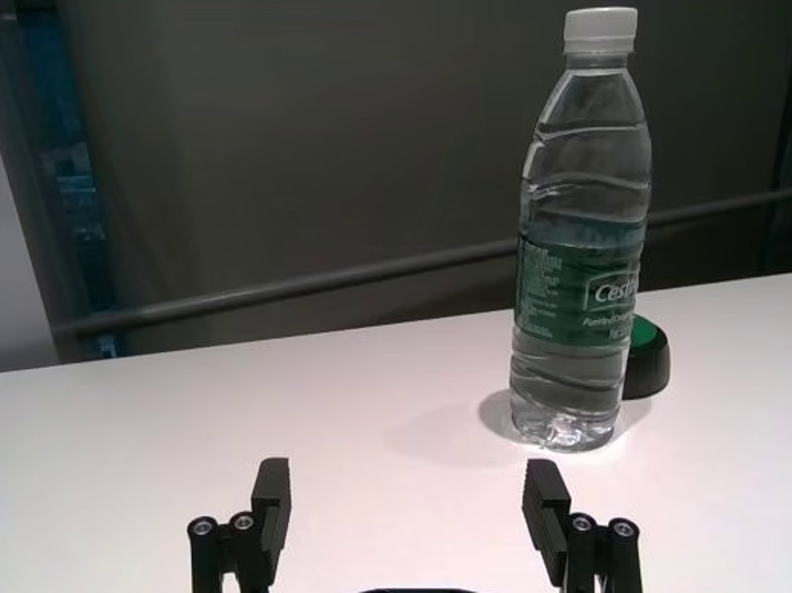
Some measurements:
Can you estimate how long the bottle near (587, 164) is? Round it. Roughly 22cm.
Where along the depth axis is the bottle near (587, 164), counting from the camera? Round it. It's about 27cm away.
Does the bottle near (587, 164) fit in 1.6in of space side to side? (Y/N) N
